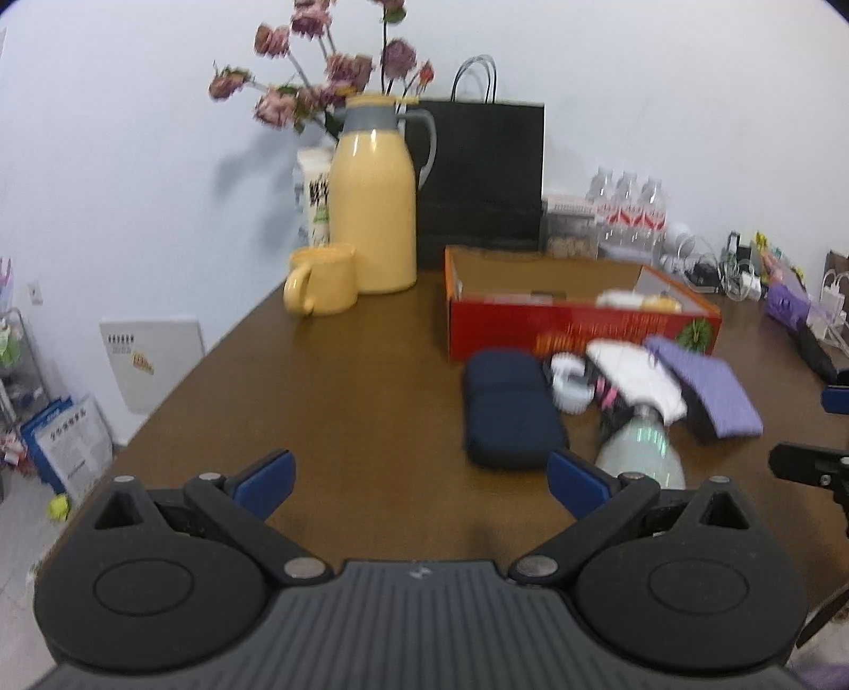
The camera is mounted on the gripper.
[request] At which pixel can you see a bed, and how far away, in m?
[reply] no bed in this image
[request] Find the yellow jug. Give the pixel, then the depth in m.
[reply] [374, 202], 0.547m
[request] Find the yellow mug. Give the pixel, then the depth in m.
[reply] [321, 279], 0.511m
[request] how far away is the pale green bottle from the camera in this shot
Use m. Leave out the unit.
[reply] 0.203
